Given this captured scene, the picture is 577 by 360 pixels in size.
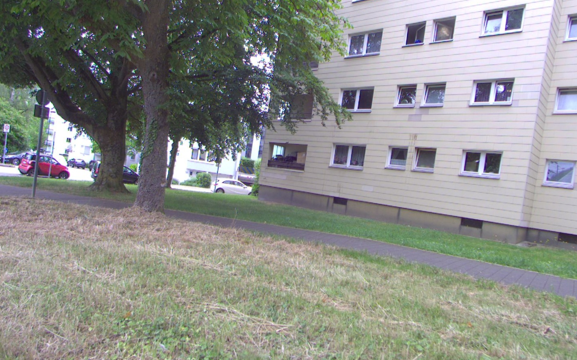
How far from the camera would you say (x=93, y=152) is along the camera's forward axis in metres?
66.4

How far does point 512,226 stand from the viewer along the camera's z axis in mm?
14522

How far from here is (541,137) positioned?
1527cm

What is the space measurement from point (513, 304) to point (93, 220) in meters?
6.87

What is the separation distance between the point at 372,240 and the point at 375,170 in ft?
25.7

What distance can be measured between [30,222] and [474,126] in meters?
14.9

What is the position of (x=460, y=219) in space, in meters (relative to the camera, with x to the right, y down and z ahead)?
(6.72, 1.51, 15.74)

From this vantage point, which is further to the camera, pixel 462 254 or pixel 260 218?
pixel 260 218

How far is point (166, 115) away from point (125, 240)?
3.38 metres

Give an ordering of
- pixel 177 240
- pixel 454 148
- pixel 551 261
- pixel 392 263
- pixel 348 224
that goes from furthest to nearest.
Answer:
pixel 454 148
pixel 348 224
pixel 551 261
pixel 392 263
pixel 177 240

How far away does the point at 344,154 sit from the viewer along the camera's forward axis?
2020 cm

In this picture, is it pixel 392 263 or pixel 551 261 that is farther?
pixel 551 261

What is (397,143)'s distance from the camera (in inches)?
700

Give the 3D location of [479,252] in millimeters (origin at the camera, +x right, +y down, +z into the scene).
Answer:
(4946, 1814, 10378)

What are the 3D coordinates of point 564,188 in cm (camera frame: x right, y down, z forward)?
(1011, 32, 1484)

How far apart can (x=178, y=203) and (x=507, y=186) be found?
485 inches

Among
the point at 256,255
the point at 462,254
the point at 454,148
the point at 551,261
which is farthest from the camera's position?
the point at 454,148

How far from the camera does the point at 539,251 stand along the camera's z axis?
1274 cm

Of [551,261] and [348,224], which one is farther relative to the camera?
[348,224]

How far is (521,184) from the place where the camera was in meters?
14.4

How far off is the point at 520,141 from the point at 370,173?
614cm

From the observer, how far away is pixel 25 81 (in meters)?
18.2

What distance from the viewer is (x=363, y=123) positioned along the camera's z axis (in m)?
19.0
